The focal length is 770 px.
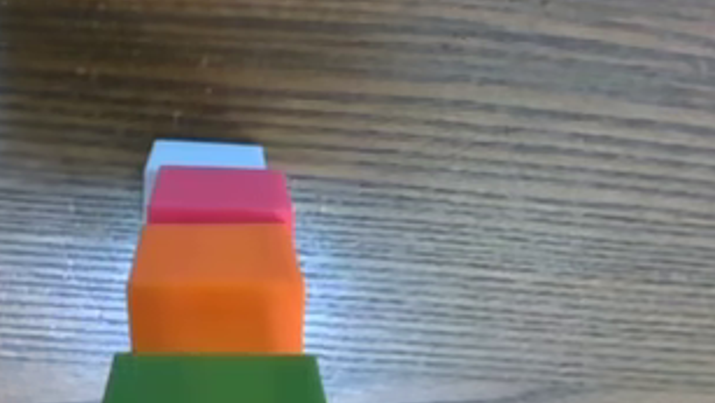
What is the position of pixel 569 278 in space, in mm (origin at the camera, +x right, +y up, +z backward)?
(52, -20, -207)

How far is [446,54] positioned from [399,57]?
0.011 metres

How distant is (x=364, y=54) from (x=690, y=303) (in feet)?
0.355

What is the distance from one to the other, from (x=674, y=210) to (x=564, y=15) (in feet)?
0.188

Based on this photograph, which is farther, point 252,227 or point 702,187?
point 702,187

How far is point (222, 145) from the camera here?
17.8 centimetres

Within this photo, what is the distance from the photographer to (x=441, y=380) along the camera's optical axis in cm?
21.0

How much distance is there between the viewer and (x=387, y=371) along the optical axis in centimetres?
20.6

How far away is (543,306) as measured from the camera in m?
0.208

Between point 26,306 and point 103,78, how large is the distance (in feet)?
0.206

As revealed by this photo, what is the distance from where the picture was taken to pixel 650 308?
21.3cm

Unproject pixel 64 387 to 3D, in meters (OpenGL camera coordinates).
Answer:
(-0.078, -0.050, -0.192)

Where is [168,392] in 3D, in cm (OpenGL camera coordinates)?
(-2.1, -2.1, -8.3)

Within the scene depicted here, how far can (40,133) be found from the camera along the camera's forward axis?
17.2 centimetres

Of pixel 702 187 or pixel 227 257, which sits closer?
pixel 227 257

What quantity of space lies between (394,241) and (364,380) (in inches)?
1.58

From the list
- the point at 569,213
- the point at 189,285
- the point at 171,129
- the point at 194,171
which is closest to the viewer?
the point at 189,285

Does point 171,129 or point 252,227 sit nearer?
point 252,227

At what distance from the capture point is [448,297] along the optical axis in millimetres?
202

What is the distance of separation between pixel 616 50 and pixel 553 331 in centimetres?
7.2

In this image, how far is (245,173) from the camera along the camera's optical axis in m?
0.142

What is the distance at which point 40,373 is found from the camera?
0.622 ft

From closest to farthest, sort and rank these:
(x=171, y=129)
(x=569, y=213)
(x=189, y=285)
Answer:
(x=189, y=285)
(x=171, y=129)
(x=569, y=213)
